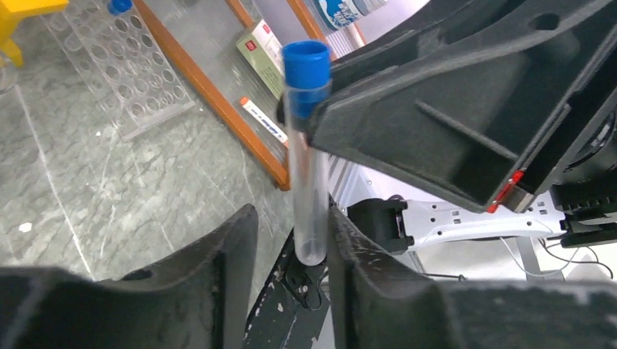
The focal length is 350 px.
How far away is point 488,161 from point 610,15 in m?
0.057

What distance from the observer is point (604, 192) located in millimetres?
219

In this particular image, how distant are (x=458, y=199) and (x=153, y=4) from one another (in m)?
0.412

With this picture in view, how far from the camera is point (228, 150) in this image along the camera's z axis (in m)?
0.445

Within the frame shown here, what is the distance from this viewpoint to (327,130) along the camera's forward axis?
92mm

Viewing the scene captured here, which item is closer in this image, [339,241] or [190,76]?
[339,241]

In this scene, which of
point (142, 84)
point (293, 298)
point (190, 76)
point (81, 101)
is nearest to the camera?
point (81, 101)

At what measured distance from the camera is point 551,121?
11.9 cm

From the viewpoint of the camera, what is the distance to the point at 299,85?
0.298 ft

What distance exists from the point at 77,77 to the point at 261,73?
24.5 centimetres

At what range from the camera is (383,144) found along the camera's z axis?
0.105 metres

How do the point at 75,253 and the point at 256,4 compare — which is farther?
the point at 256,4

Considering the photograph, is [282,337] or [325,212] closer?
[325,212]

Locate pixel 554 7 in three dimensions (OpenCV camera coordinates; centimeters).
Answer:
(7.5, -5.1, 10.6)

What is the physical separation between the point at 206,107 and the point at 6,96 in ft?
0.660

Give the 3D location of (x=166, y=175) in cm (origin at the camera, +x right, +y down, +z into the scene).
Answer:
(-14.6, 0.1, 35.8)

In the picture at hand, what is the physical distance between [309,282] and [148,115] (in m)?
0.309

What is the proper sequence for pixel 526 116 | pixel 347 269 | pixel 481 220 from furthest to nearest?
1. pixel 481 220
2. pixel 526 116
3. pixel 347 269

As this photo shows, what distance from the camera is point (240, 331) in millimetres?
117

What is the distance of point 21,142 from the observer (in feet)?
0.852

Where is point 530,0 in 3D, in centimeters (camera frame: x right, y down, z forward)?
(7.2, -5.6, 11.2)

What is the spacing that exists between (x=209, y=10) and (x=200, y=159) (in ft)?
0.705

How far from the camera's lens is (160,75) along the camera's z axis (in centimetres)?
35.1
